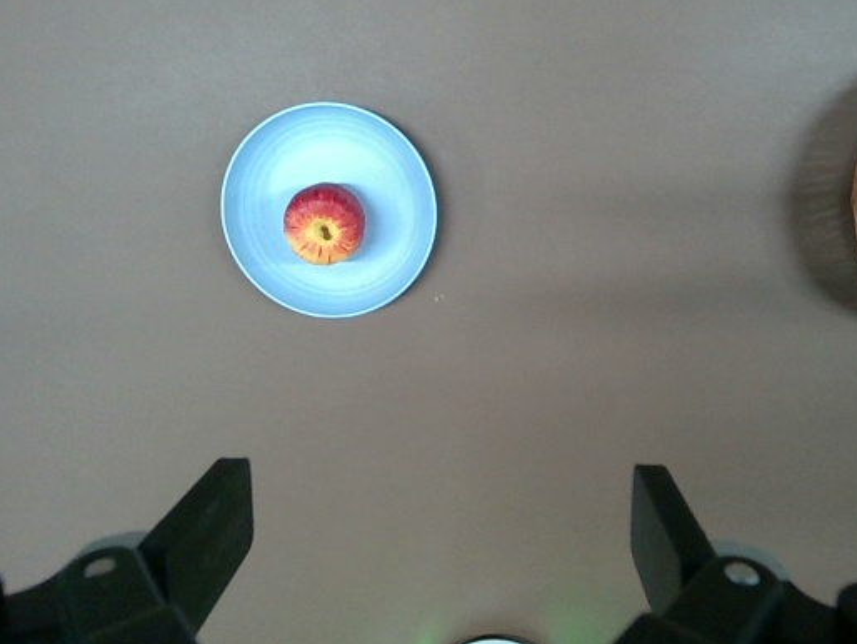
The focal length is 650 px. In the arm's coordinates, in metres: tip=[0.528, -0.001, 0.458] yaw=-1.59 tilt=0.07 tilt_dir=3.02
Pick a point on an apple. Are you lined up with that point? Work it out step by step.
Apple: at (324, 221)
Where the gripper would land: (476, 246)
Gap right in the picture ≈ -0.129 m
Gap up in the picture ≈ 0.034 m
Picture right, in the arm's axes = (cos(yaw), sin(yaw)) = (cos(-1.59), sin(-1.59)) = (-0.019, -1.000)
Picture up, in the arm's axes = (-sin(yaw), cos(yaw)) = (1.000, -0.019)
Move = gap right × picture right + gap up × picture up = -0.129 × (-0.019, -1.000) + 0.034 × (1.000, -0.019) = (0.036, 0.128) m
Goal = tip + move = (0.528, -0.001) + (0.036, 0.128) = (0.564, 0.127) m
Length of the move = √(0.036² + 0.128²) = 0.133 m
Lined up (within 0.02 m)? 0.133 ≥ 0.02, so no
